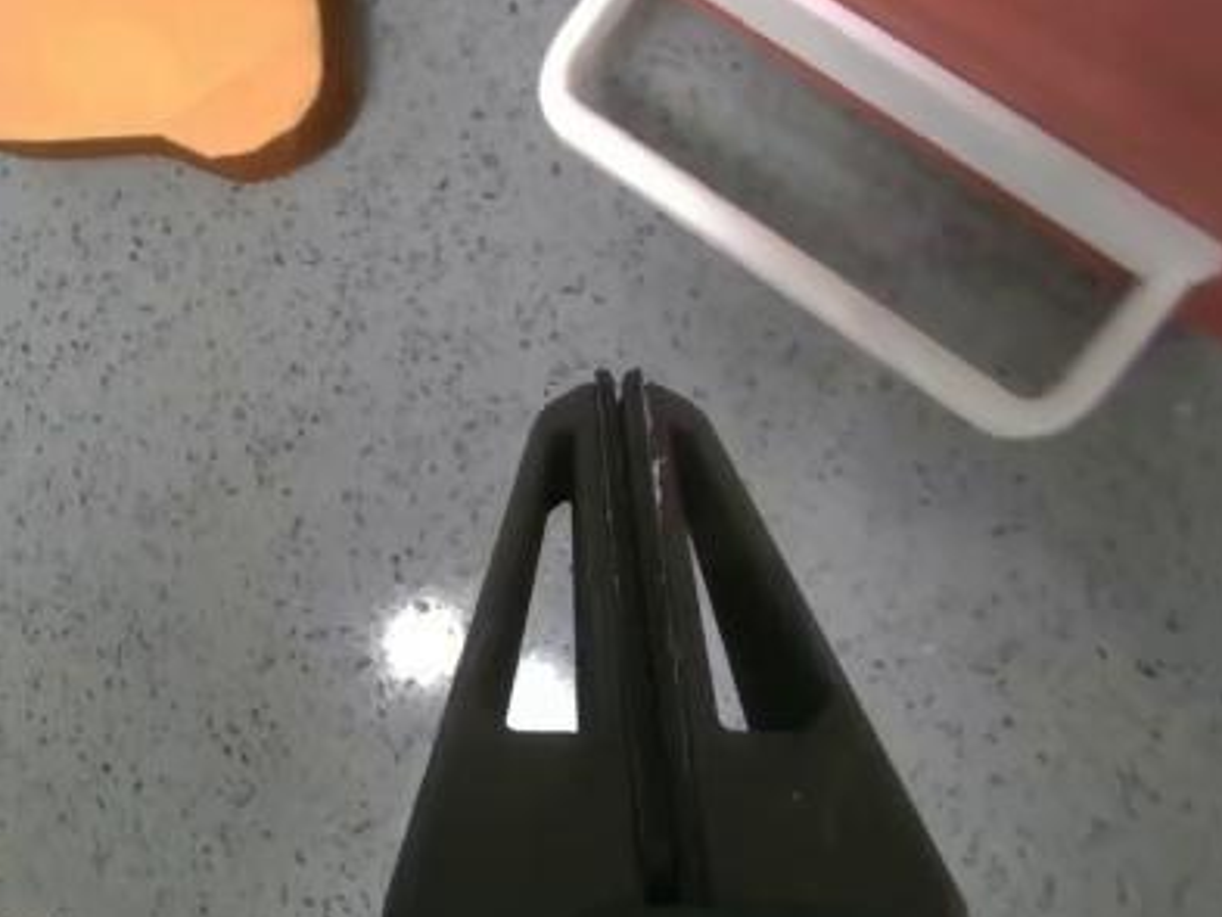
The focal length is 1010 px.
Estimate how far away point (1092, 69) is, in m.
0.19
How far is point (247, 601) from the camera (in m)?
0.31
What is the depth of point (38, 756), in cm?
32.2
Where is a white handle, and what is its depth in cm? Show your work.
Position in the image: (984, 135)
Opposite edges: (579, 7), (1135, 356)
Apparent size = sqrt((1135 - 579)^2 + (356 - 7)^2) = 656 px
Physical size: about 14.7 cm
Depth = focal length * physical size / apparent size = 1010 * 14.7 / 656 = 22.6 cm
